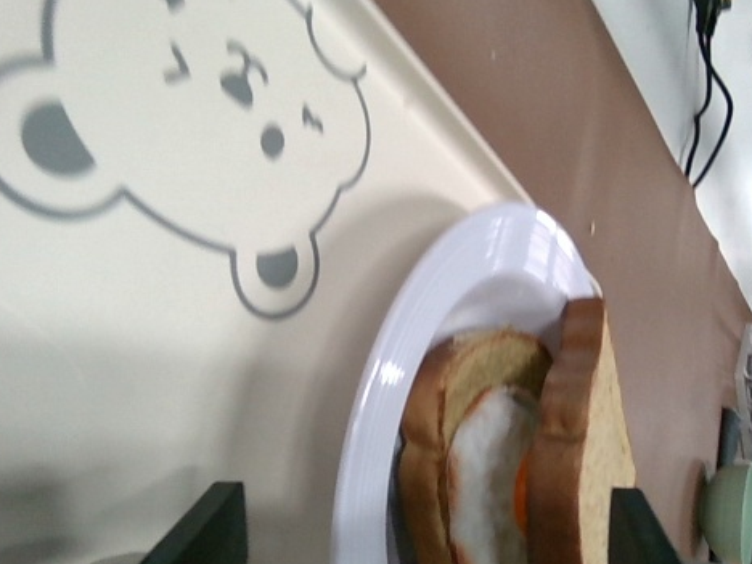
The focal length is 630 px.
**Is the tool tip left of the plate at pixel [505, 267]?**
Yes

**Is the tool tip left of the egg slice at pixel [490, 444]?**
Yes

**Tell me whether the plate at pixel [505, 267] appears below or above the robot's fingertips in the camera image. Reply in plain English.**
The plate at pixel [505, 267] appears above the robot's fingertips in the camera image.

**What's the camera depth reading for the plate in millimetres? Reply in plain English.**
Looking through the camera, the plate is about 260 mm away.

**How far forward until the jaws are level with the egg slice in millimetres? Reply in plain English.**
Along the gripper's pointing direction, the egg slice lies ahead of the fingertips by 87 mm.

